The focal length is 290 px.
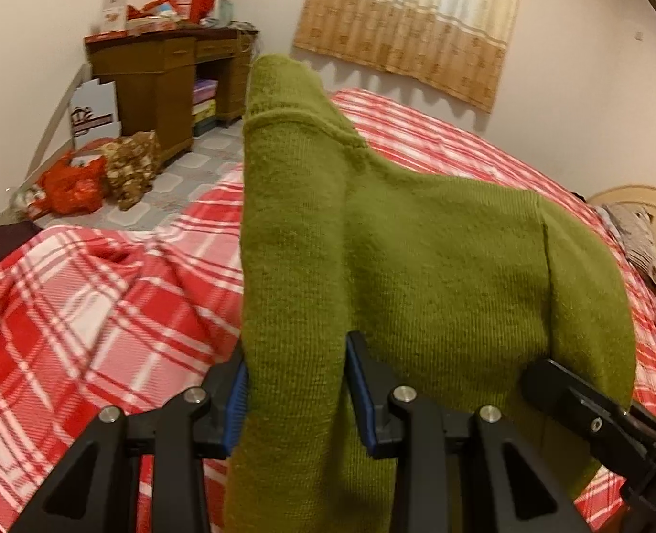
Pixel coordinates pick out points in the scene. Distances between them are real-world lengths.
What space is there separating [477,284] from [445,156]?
0.720 metres

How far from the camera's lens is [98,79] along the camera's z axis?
0.945 meters

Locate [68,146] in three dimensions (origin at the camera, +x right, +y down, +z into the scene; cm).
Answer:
(-137.1, -65.7, 99.8)

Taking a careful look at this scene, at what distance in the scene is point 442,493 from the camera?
0.150 ft

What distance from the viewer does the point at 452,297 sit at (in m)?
0.124

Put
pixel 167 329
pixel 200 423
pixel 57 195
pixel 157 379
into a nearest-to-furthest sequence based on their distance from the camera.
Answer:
pixel 200 423
pixel 157 379
pixel 167 329
pixel 57 195

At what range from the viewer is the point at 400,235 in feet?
0.441

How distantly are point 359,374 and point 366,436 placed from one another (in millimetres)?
25

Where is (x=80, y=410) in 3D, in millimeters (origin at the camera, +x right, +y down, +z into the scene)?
(-153, 93, 117)

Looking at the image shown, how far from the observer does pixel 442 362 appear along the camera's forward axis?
0.118m

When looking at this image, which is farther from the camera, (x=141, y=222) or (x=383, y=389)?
(x=141, y=222)

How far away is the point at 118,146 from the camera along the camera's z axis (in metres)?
1.041

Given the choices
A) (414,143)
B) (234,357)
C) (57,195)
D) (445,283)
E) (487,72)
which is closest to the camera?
(234,357)

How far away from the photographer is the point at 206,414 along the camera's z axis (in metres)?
0.071

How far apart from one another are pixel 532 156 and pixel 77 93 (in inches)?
122.31

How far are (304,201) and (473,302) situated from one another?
0.088 metres

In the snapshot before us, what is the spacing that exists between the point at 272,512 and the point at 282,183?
0.448ft

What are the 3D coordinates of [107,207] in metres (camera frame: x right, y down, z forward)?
(-1.001, -0.272, 1.042)

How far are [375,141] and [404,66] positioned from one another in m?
1.549

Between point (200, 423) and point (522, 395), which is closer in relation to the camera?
point (200, 423)

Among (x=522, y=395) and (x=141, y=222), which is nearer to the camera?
(x=522, y=395)

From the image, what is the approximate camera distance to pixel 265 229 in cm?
11.1

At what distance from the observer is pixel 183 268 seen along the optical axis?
0.784ft
